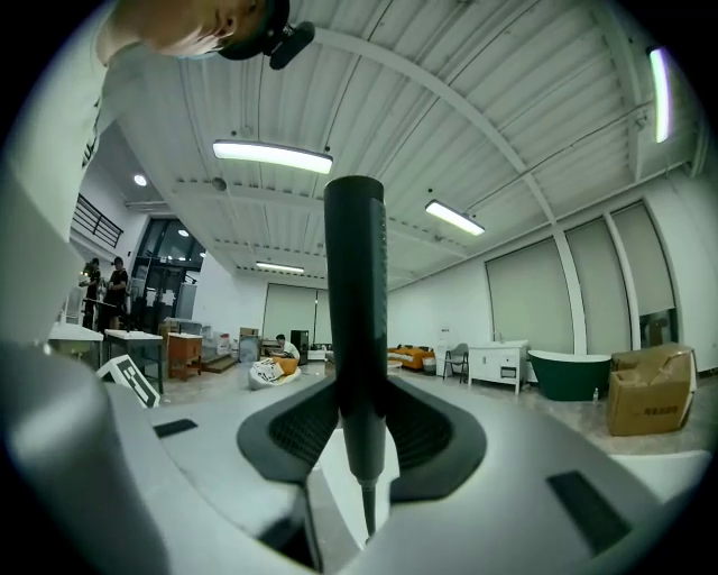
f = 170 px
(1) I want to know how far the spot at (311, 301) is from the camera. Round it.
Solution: 5.8m
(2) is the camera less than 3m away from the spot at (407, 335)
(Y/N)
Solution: N
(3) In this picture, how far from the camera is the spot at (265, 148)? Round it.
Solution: 1.1m
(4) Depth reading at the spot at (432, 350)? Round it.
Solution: 4.4m
